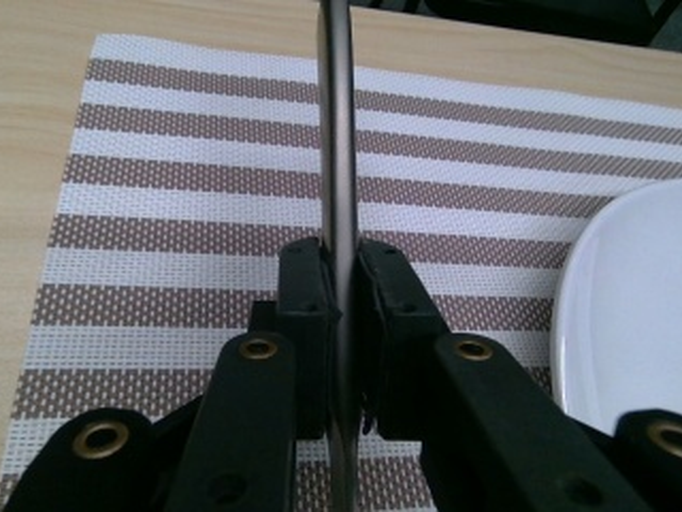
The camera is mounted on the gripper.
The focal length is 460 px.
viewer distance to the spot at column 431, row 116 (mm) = 189
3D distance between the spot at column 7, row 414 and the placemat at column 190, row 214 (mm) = 69
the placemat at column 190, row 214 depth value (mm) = 137
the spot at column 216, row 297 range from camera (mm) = 126
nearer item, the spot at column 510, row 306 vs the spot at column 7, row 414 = spot at column 7, row 414
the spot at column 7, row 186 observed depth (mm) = 126
